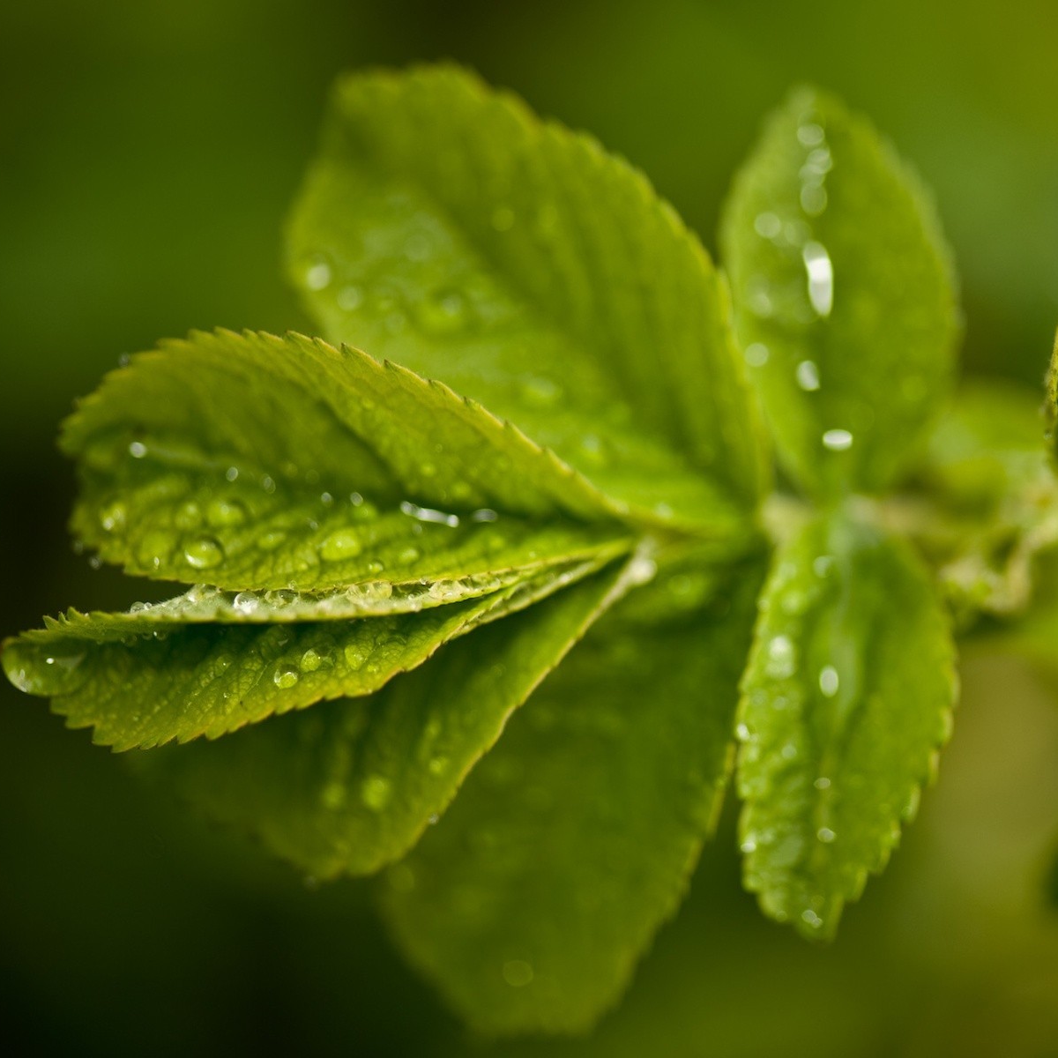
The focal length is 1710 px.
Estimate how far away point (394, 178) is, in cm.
10.4
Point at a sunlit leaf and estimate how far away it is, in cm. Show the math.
Location: (582, 815)
Opposite edges: (464, 1015), (741, 568)
Size in the image = √((741 - 464)² + (1015 - 568)²) = 526 px
Physical size ≈ 3.0 cm
Distance = focal length · physical size / size in the image = 1710 · 3.0 / 526 = 9.8 cm
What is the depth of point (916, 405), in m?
0.10
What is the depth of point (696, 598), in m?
0.10
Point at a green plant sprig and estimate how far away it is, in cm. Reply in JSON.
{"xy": [621, 513], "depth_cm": 9.1}
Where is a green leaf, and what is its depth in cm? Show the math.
Location: (238, 657)
Opposite edges: (15, 682), (593, 566)
Size in the image = √((593 - 15)² + (682 - 566)²) = 590 px
Physical size ≈ 2.8 cm
Distance = focal length · physical size / size in the image = 1710 · 2.8 / 590 = 8.1 cm
